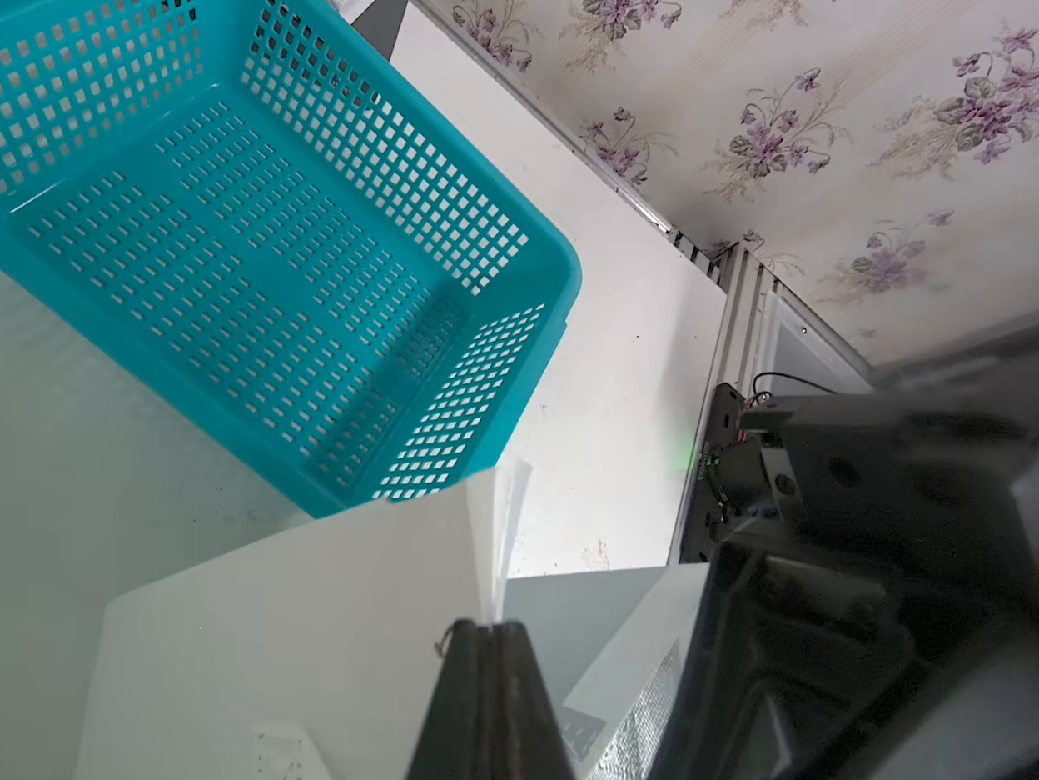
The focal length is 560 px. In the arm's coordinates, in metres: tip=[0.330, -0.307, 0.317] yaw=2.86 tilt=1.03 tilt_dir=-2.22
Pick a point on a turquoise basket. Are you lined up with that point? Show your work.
Turquoise basket: pixel (146, 122)
Spot straight below the gripper: (420, 643)
Error right in the image ~ -0.117 m
Error up in the image ~ 0.312 m
Image right, in the arm's axes = (cos(yaw), sin(yaw)) = (cos(2.86), sin(2.86)) = (-0.961, 0.278)
Image up, in the arm's axes = (-sin(yaw), cos(yaw)) = (-0.278, -0.961)
Move = error right * image right + error up * image up = -0.117 * (-0.961, 0.278) + 0.312 * (-0.278, -0.961) = (0.026, -0.332) m
New position = tip + move = (0.330, -0.307) + (0.026, -0.332) = (0.356, -0.639) m
Distance to move = sqrt(0.026**2 + (-0.332)**2) = 0.333 m
Lined up (within 0.02 m)? 0.333 >= 0.02, so no
